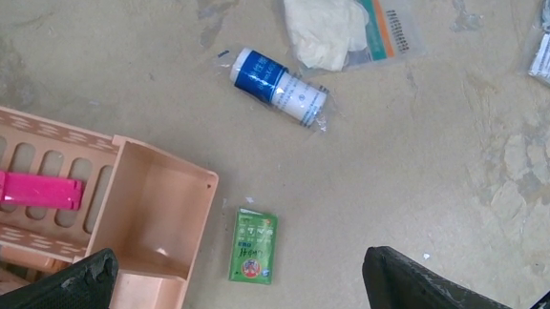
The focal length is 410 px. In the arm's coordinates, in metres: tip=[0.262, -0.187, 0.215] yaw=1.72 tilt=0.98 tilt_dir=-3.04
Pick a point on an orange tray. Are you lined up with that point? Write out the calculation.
Orange tray: at (140, 216)
Spot straight below the gripper: (240, 252)
Gap right in the picture ≈ -0.083 m
Gap up in the picture ≈ 0.028 m
Picture right, in the arm's axes = (cos(yaw), sin(yaw)) = (cos(1.72), sin(1.72)) = (-0.149, 0.989)
Picture up, in the arm's axes = (-sin(yaw), cos(yaw)) = (-0.989, -0.149)
Move = gap right · picture right + gap up · picture up = -0.083 · (-0.149, 0.989) + 0.028 · (-0.989, -0.149) = (-0.015, -0.086) m
Goal = tip + move = (0.262, -0.187) + (-0.015, -0.086) = (0.247, -0.273) m
Distance to move = √((-0.015)² + (-0.086)²) = 0.087 m
Lined up (within 0.02 m)? 0.087 ≥ 0.02, so no
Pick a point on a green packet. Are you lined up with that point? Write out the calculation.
Green packet: at (256, 225)
Spot straight below the gripper: (240, 252)
Gap right in the picture ≈ 0.012 m
Gap up in the picture ≈ 0.021 m
Picture right, in the arm's axes = (cos(yaw), sin(yaw)) = (cos(1.72), sin(1.72)) = (-0.149, 0.989)
Picture up, in the arm's axes = (-sin(yaw), cos(yaw)) = (-0.989, -0.149)
Move = gap right · picture right + gap up · picture up = 0.012 · (-0.149, 0.989) + 0.021 · (-0.989, -0.149) = (-0.023, 0.009) m
Goal = tip + move = (0.262, -0.187) + (-0.023, 0.009) = (0.239, -0.178) m
Distance to move = √((-0.023)² + 0.009²) = 0.025 m
Lined up (within 0.02 m)? 0.025 ≥ 0.02, so no
